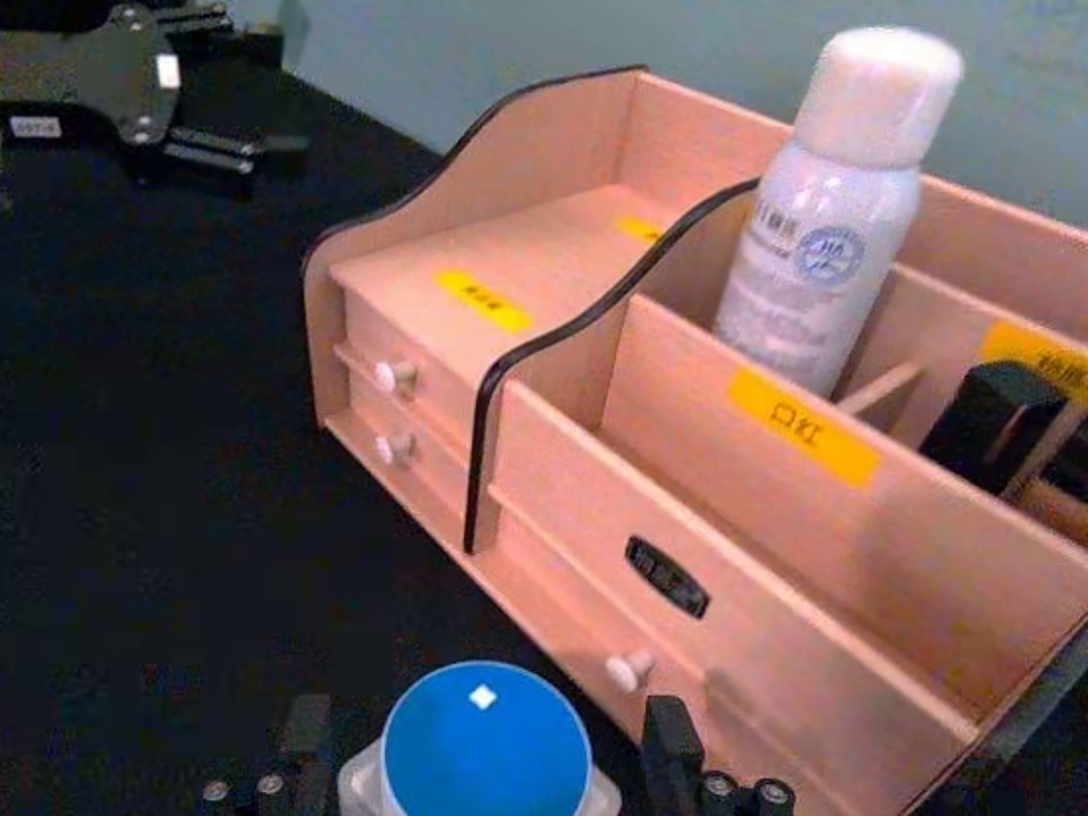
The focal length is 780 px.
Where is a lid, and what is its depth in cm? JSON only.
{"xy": [883, 80], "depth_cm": 19.8}
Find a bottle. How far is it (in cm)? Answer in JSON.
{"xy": [840, 192], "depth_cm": 21.5}
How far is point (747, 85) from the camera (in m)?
0.421
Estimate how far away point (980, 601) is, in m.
0.211
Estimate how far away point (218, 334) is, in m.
0.427
